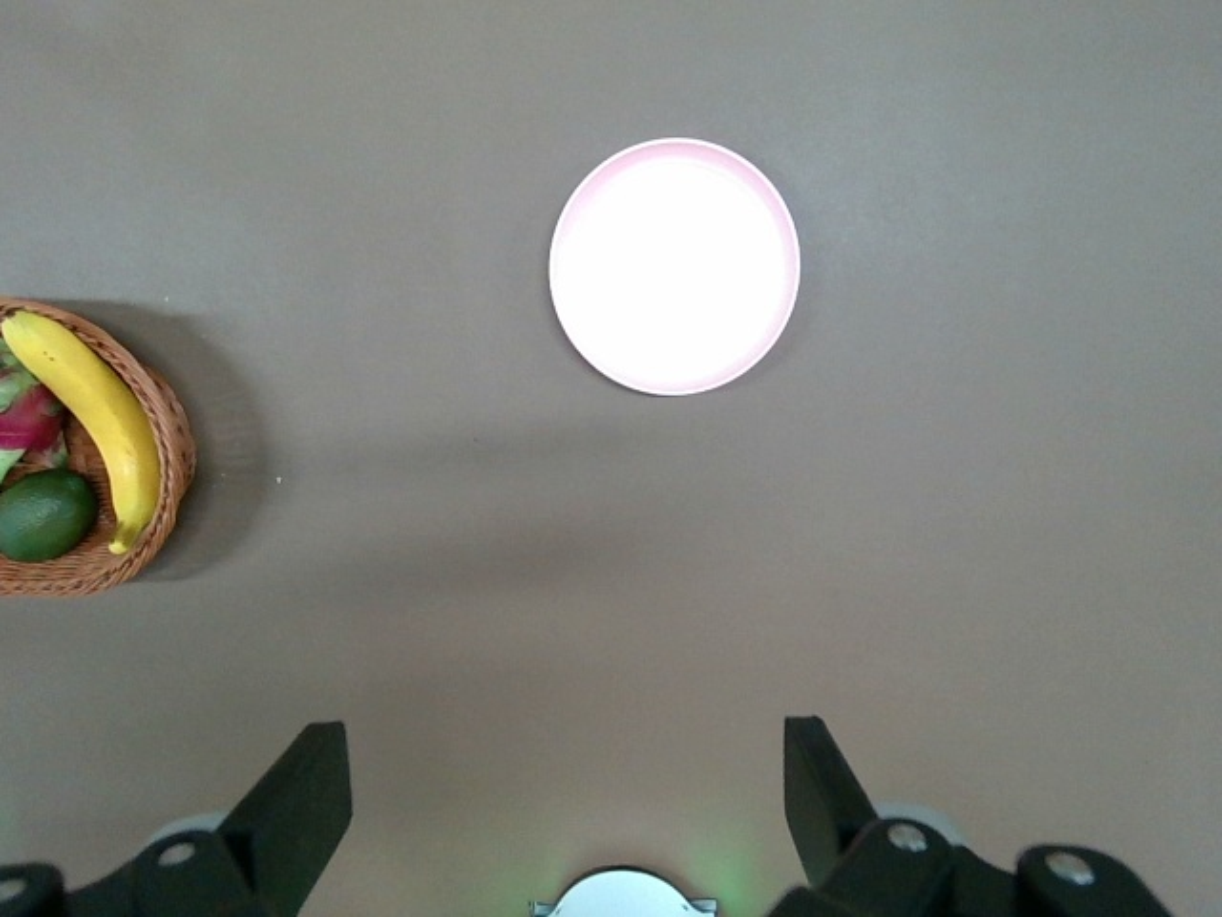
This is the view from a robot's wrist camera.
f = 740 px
> Find the true width of the pale pink round plastic plate near column 676, row 266. Roughly is fine.
Around 20 cm.
